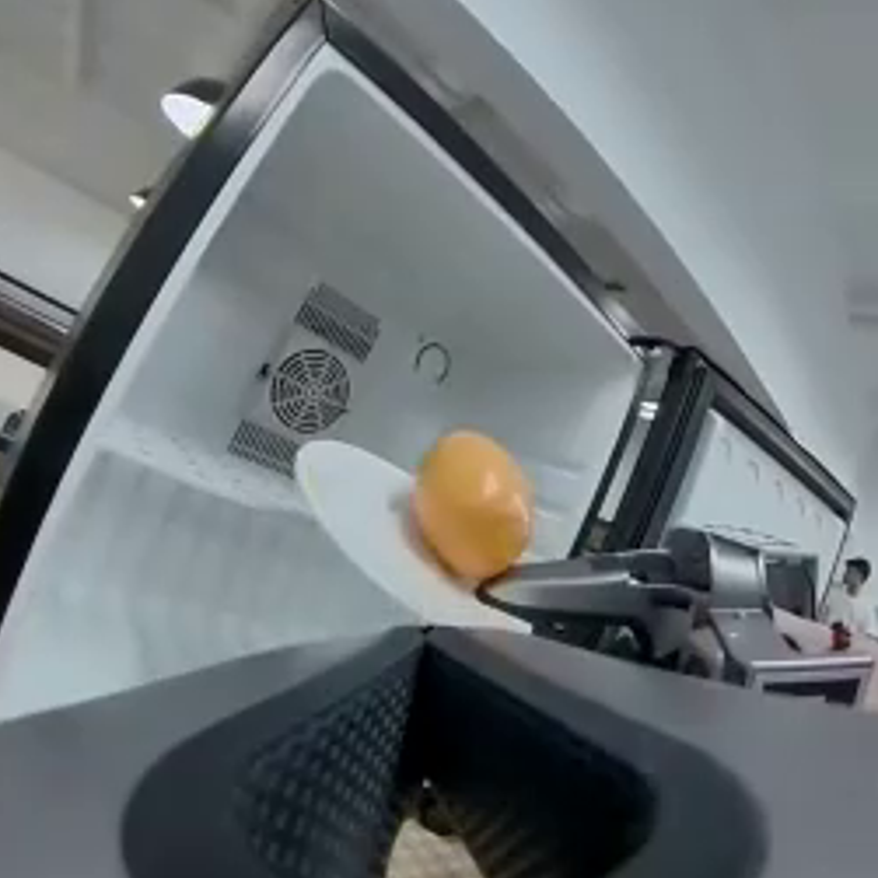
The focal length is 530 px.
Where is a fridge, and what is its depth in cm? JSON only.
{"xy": [334, 267], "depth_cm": 48.4}
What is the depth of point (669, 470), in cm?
42.0
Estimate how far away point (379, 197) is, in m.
0.354
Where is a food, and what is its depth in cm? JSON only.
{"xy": [473, 491], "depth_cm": 28.1}
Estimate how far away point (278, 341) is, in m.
0.474
